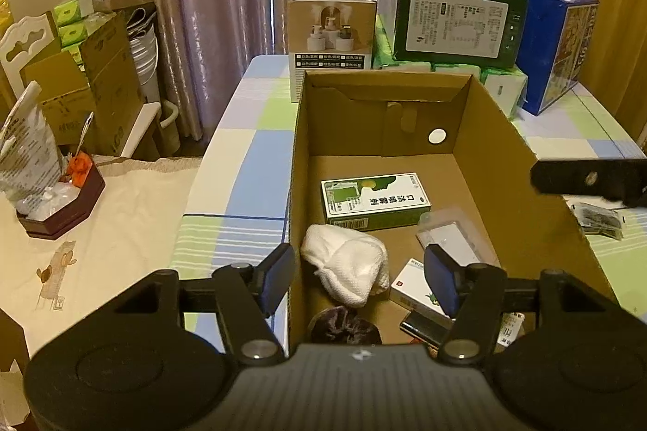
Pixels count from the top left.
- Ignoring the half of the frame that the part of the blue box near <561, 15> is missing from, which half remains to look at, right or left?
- Right
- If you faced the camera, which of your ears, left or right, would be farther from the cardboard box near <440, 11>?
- Right
